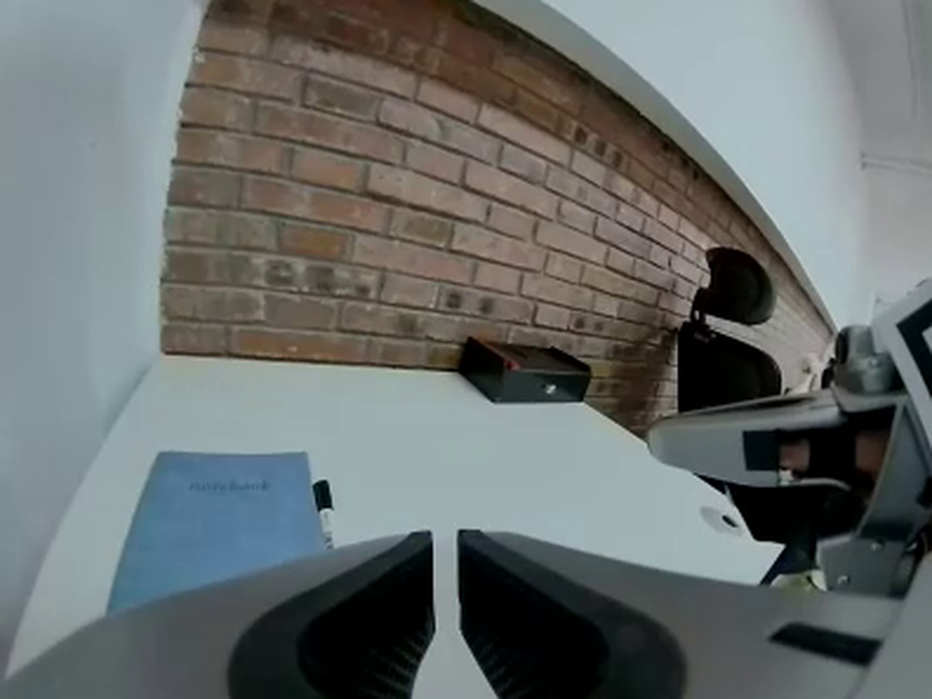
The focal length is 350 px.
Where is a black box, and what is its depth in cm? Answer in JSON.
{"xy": [509, 373], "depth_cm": 61.4}
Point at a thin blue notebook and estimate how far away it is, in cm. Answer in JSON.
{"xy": [215, 518], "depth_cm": 23.9}
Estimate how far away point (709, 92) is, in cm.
60.3
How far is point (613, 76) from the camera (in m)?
0.56
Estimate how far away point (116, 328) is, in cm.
35.2
